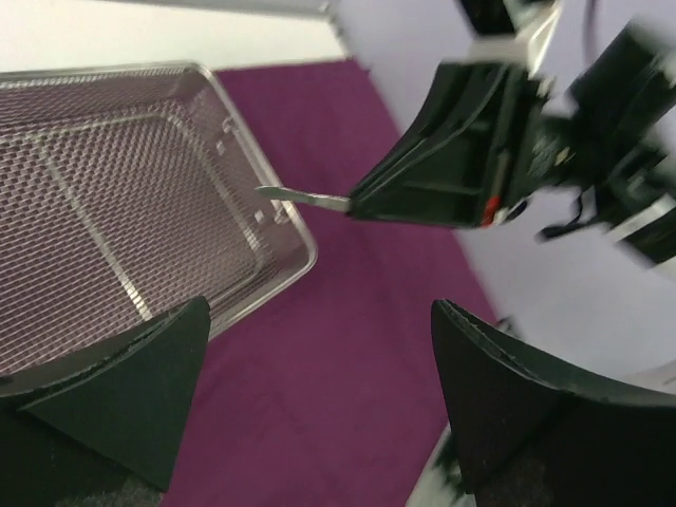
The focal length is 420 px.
Euclidean the surface at <671, 236>–the surface at <673, 166> (mm)	47
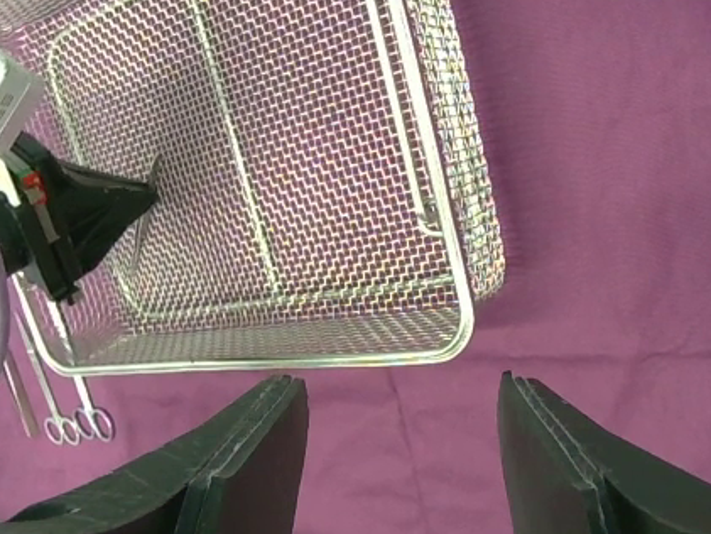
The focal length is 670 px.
Euclidean the surface at <514, 166>–the surface at <9, 484> (mm)	679
